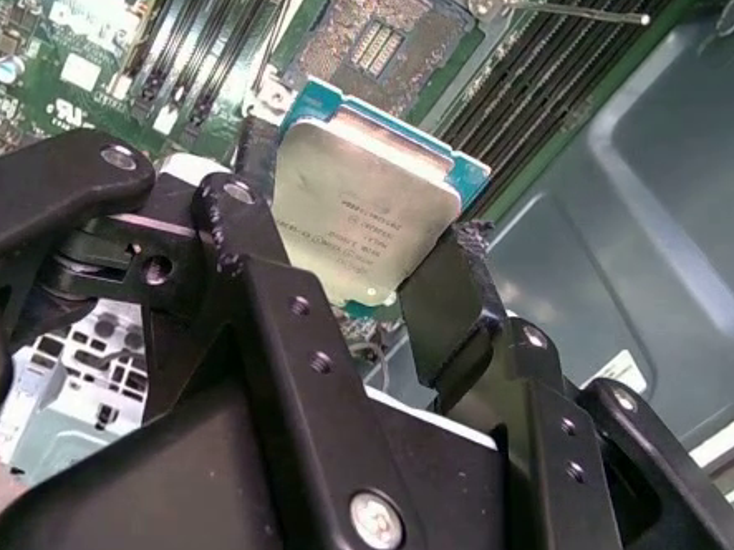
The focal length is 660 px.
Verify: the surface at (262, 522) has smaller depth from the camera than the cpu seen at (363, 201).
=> Yes.
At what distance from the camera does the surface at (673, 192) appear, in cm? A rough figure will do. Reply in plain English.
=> The camera sees the surface at (673, 192) at a depth of 22 cm.
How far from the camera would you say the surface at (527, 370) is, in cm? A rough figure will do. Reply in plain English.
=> The depth of the surface at (527, 370) is 11 cm.
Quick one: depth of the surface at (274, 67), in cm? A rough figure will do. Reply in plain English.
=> Measured from the camera, the surface at (274, 67) is 25 cm away.
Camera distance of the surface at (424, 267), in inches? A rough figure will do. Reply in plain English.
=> The surface at (424, 267) has a depth from the camera of 6 in.
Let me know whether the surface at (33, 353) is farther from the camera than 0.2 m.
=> Yes.
